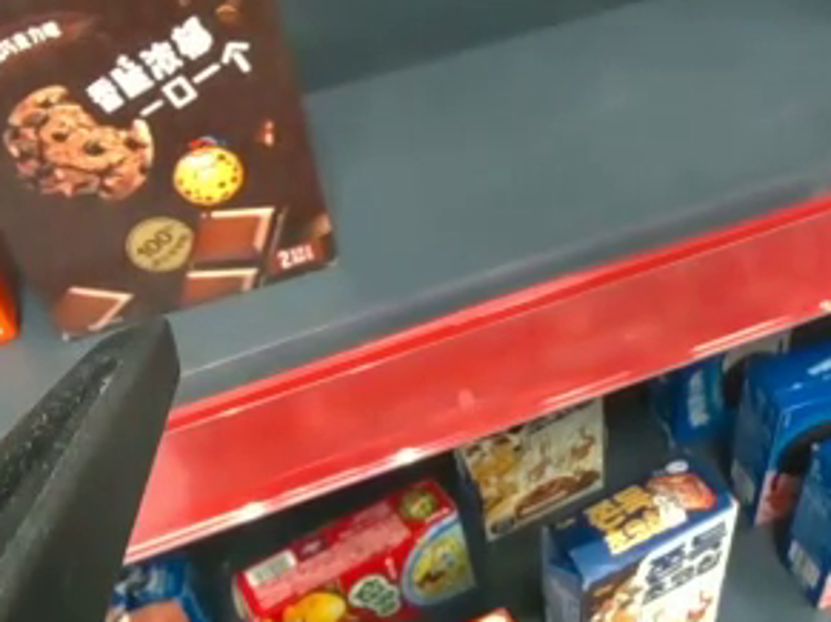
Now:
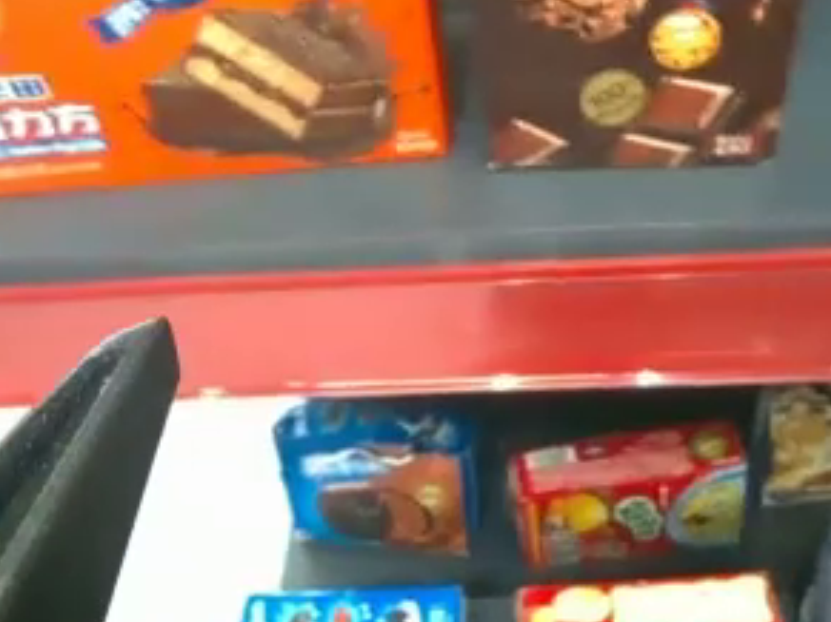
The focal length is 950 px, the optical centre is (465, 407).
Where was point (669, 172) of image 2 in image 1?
[246, 295]
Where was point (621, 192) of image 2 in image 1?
[213, 324]
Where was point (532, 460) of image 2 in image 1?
[253, 578]
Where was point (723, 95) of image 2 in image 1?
[267, 215]
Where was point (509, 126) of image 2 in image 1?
[68, 296]
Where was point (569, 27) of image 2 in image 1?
[87, 191]
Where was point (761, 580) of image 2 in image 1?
[500, 617]
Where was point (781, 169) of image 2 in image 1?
[353, 264]
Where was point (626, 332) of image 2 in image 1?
[249, 462]
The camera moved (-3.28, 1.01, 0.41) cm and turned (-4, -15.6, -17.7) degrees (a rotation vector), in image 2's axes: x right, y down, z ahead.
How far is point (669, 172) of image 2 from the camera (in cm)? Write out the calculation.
Match in image 1: (246, 295)
Lens distortion: small
Corrected for the turn = (246, 295) rotated by (4, 15.6, 17.7) degrees = (558, 209)
Disparity in x = 558 - 669 = -111 px
Pixels from centre = 558 - 465 = 93 px
Depth = (focal length × move right - pixels from centre × move ahead) / disparity = (950 × (-3.28) - 93 × 0.41) / (-111) = (-3116 - 38.13) / (-111) = -3154.13 / (-111) = 28.4 cm
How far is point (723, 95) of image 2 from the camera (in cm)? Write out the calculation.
Match in image 1: (267, 215)
Lens distortion: small
Corrected for the turn = (267, 215) rotated by (4, 15.6, 17.7) degrees = (602, 136)
Disparity in x = 602 - 723 = -121 px
Pixels from centre = 602 - 465 = 137 px
Depth = (focal length × move right - pixels from centre × move ahead) / disparity = (950 × (-3.28) - 137 × 0.41) / (-121) = (-3116 - 56.17) / (-121) = -3172.17 / (-121) = 26.2 cm
